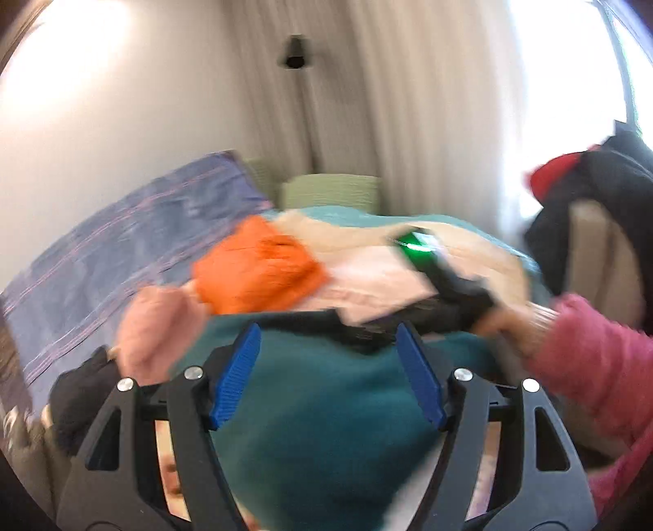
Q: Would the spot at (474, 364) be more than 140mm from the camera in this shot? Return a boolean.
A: True
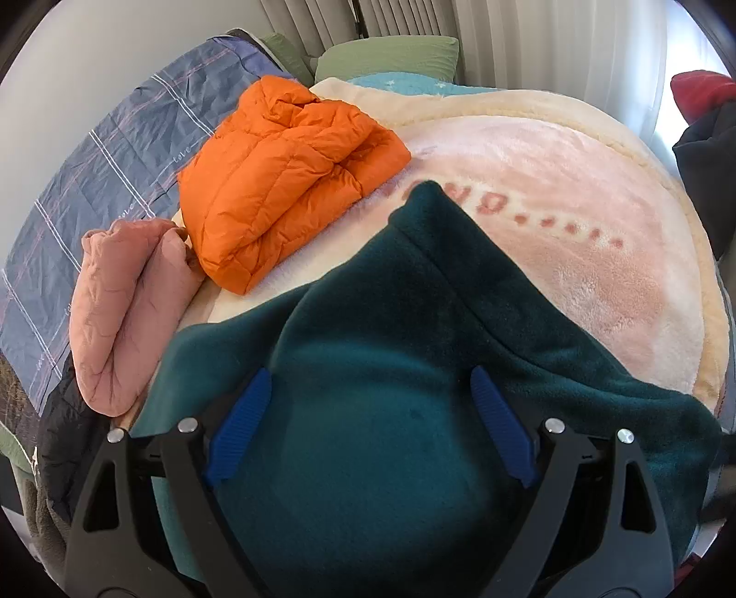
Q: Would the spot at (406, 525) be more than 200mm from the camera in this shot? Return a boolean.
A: False
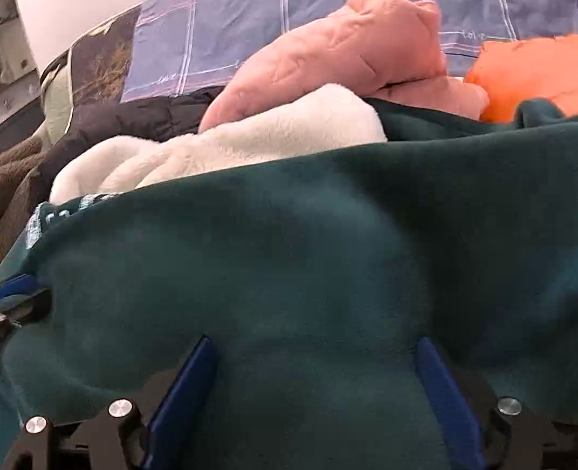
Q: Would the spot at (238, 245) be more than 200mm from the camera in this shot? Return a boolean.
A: False
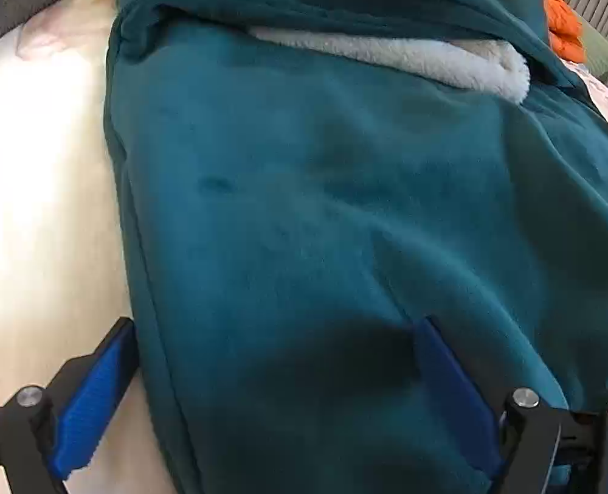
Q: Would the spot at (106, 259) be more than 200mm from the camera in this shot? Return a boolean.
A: False
